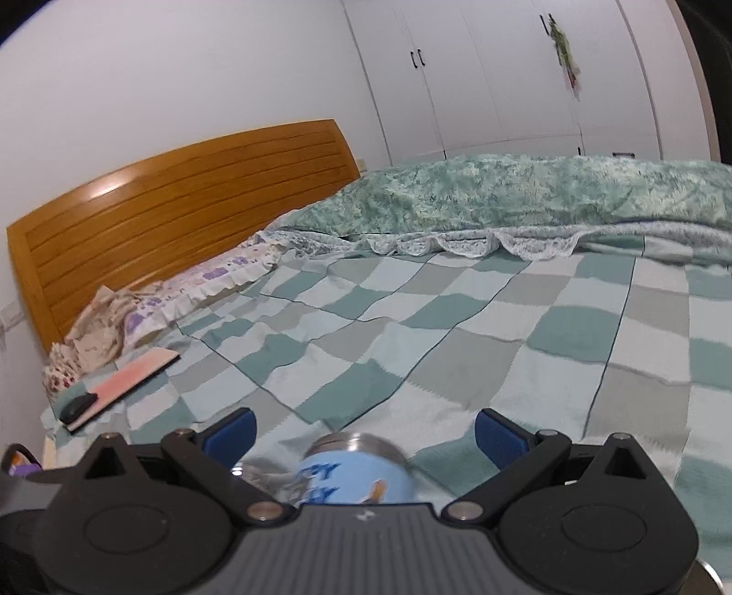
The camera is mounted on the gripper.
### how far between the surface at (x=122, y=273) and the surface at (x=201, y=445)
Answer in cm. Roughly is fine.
129 centimeters

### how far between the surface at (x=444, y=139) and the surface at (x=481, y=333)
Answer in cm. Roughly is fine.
184 centimeters

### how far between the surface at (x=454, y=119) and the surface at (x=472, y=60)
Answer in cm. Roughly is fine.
40 centimeters

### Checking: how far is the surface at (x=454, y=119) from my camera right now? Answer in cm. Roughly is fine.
168 centimeters

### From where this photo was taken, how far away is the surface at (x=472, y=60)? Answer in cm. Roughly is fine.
138 centimeters

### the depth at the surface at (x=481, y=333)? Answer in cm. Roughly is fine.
40 centimeters

